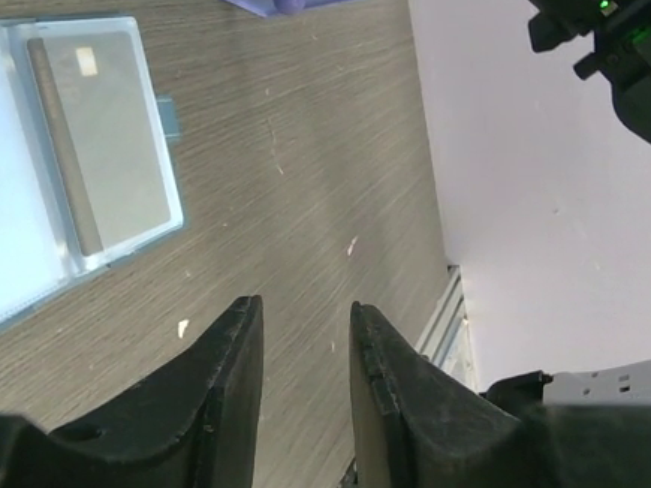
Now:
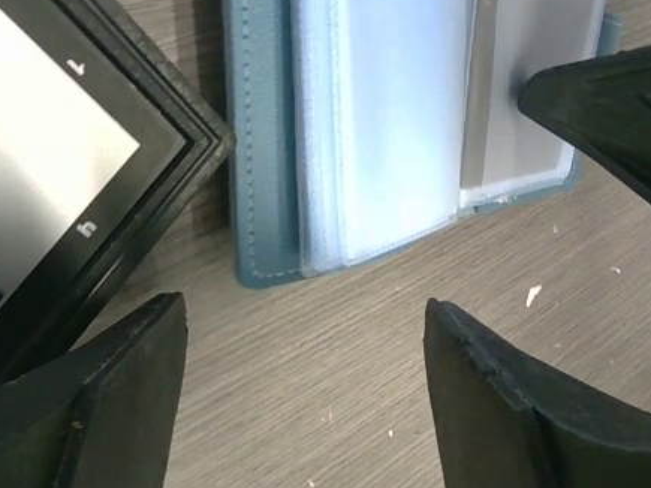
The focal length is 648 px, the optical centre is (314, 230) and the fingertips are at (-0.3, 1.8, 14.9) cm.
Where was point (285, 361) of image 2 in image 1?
out of view
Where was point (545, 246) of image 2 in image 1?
[182, 287]
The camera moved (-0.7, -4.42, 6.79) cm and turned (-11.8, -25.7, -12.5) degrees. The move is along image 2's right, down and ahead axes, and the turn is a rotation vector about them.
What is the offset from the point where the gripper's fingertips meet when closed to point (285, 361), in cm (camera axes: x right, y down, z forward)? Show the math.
Match in image 1: out of view, so can't triangulate
Depth ≈ 18.6 cm
Right of the camera = (x − centre x) × depth ÷ focal length = (285 − 314) × 18.6 ÷ 648 = -0.8 cm
Down from the camera = (y − centre y) × depth ÷ focal length = (361 − 230) × 18.6 ÷ 648 = 3.8 cm
From the fingertips = (right, down, depth) − fingertips = (-0.8, 3.8, 18.6) − (-0.3, 1.8, 14.9) = (-0.5, 2.0, 3.7) cm
Between the fingers? no
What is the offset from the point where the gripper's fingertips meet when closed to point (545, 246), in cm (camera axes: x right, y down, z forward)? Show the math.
Match in image 1: (182, 287)
Lens distortion: small
Corrected for the turn = (182, 287) rotated by (11.8, 25.7, 12.5) degrees = (482, 154)
Shift in y = 154 − 246 = -92 px
Pixels from centre = 154 − 230 = -76 px
Depth = (focal length × move down − pixels from centre × move ahead) ÷ shift = (648 × (-4.42) − (-76) × 6.79) ÷ (-92) = (-2864.16 − (-516.04)) ÷ (-92) = -2348.12 ÷ (-92) = 25.5 cm
Right of the camera = (x − centre x) × depth ÷ focal length = (545 − 314) × 25.5 ÷ 648 = 9.1 cm
Down from the camera = (y − centre y) × depth ÷ focal length = (246 − 230) × 25.5 ÷ 648 = 0.6 cm
From the fingertips = (right, down, depth) − fingertips = (9.1, 0.6, 25.5) − (-0.3, 1.8, 14.9) = (9.4, -1.2, 10.6) cm
Between the fingers? no
